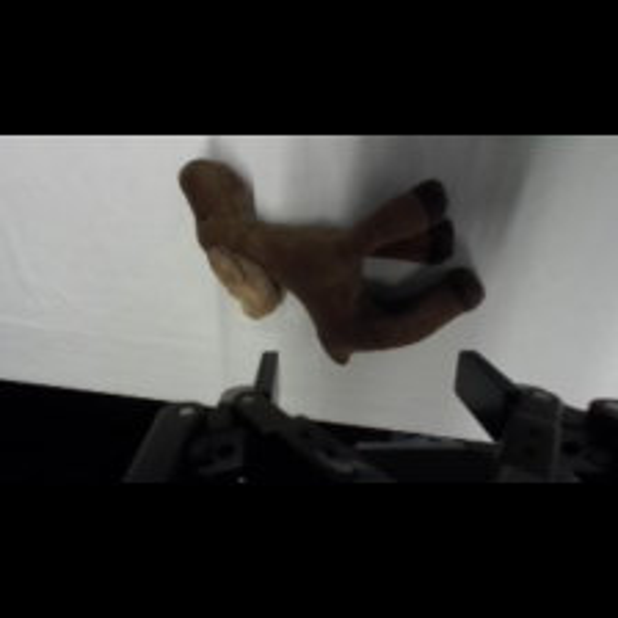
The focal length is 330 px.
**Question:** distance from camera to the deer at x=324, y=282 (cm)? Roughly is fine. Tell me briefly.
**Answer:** Maybe 23 cm.

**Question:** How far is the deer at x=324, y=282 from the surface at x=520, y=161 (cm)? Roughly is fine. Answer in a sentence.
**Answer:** That's roughly 15 cm.

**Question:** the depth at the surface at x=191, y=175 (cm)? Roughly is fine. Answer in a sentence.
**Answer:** It's roughly 22 cm from the lens.

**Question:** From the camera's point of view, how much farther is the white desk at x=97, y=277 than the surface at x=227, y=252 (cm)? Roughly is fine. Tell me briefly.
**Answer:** 9 cm, approximately.

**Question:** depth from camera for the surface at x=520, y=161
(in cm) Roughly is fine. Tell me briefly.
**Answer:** Maybe 22 cm.

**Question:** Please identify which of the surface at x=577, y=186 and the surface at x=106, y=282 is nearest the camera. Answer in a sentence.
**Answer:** The surface at x=577, y=186 is nearer the lens.

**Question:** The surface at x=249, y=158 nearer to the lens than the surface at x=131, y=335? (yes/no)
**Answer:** Yes.

